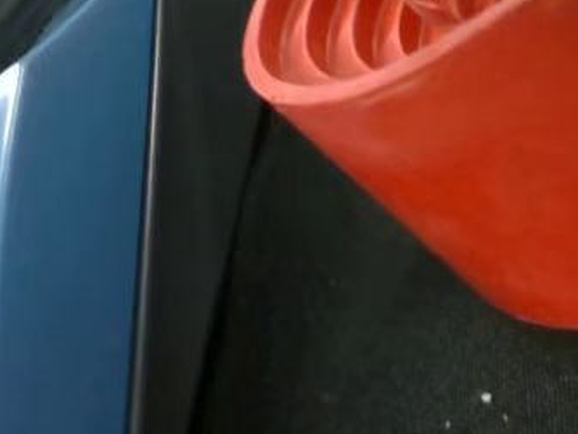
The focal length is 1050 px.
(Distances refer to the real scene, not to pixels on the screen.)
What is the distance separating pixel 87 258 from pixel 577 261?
0.083 metres

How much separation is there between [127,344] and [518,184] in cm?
7.8

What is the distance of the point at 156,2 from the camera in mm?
232

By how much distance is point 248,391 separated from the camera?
0.618 ft

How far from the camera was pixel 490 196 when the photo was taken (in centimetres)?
12.2

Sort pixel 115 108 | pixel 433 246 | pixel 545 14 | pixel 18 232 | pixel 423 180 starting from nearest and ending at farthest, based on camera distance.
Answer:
pixel 545 14 < pixel 423 180 < pixel 433 246 < pixel 18 232 < pixel 115 108

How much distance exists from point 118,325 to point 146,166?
3.9 centimetres

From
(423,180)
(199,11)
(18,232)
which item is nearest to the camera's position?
(423,180)

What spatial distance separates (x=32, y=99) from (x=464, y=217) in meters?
0.090

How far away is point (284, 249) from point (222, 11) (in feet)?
0.252

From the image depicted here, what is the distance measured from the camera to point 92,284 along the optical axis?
0.564 feet

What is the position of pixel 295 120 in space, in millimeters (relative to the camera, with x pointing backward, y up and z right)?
(-134, 12, 1)

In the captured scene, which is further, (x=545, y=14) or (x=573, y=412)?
(x=573, y=412)

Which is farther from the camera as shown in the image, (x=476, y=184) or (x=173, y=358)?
(x=173, y=358)

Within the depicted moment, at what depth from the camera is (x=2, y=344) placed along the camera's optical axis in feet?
0.509

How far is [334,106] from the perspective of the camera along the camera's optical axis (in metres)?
0.121

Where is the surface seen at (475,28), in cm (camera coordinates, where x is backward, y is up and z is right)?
(-10.5, 1.9, 1.9)

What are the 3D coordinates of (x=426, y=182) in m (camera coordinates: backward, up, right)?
(-0.126, 0.004, 0.016)

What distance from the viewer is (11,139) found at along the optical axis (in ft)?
0.588

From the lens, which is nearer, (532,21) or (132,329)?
(532,21)

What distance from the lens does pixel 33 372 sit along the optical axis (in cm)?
15.6

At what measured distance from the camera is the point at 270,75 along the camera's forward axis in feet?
0.473

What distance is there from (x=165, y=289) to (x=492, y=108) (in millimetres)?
92
